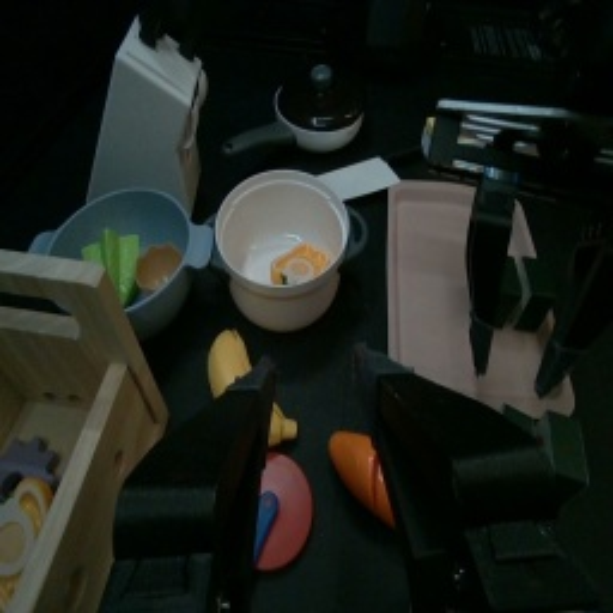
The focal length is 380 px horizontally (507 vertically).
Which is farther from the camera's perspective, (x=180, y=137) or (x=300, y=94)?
(x=300, y=94)

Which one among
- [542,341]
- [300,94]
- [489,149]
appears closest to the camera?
[489,149]

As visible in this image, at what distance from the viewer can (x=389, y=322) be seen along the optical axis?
14.06 inches

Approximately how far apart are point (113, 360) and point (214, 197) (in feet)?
0.839

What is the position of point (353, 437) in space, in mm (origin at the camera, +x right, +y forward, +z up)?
(33, 274, -70)

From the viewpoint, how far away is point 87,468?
0.661 feet

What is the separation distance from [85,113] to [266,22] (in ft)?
1.130

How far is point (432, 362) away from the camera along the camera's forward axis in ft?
1.116

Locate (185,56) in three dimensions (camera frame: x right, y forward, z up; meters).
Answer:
(-0.125, 0.382, 0.195)

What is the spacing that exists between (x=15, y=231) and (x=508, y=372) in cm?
55.0

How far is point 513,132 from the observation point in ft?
0.610

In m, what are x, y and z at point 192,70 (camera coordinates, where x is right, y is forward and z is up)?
(-0.118, 0.381, 0.183)

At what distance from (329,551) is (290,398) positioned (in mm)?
98

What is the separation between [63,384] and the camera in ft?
0.942

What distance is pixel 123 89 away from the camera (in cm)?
35.4

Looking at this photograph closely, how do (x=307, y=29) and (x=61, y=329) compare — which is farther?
(x=307, y=29)

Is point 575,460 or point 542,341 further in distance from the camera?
point 542,341

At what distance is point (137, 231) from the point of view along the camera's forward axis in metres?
0.377

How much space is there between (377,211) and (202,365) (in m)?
0.240

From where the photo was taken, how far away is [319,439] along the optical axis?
30.6 cm

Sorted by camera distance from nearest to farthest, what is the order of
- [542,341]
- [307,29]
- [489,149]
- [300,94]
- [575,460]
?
[489,149] < [575,460] < [542,341] < [300,94] < [307,29]

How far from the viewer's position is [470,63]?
624mm

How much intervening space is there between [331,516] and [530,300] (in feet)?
0.732
